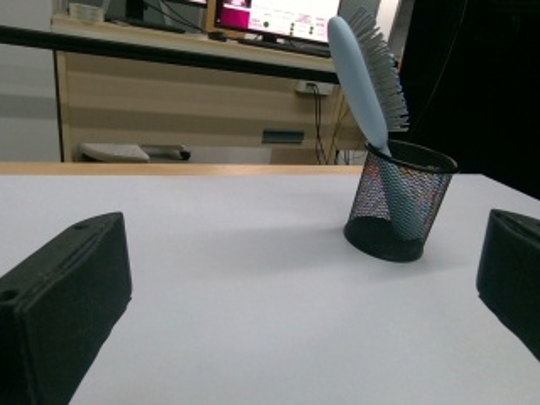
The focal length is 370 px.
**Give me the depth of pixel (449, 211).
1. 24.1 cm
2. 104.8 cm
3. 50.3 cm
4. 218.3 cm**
3. 50.3 cm

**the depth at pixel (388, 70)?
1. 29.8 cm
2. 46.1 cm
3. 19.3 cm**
1. 29.8 cm

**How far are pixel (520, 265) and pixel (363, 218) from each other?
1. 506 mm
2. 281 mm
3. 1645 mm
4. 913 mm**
2. 281 mm

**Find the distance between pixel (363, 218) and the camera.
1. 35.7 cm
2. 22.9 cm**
1. 35.7 cm

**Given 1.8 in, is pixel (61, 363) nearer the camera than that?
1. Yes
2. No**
2. No

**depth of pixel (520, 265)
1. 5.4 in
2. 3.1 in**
2. 3.1 in

